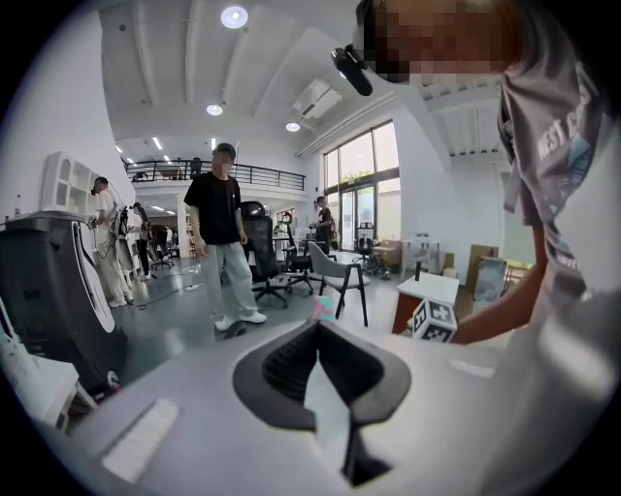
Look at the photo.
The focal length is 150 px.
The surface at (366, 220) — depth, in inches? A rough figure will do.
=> 191in from the camera.
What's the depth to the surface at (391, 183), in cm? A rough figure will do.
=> Close to 394cm.
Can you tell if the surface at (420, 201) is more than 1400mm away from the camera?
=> Yes.
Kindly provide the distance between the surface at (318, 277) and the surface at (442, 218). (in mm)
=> Close to 3098mm.
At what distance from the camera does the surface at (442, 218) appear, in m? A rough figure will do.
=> It's roughly 2.68m from the lens.
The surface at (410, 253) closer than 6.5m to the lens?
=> Yes.
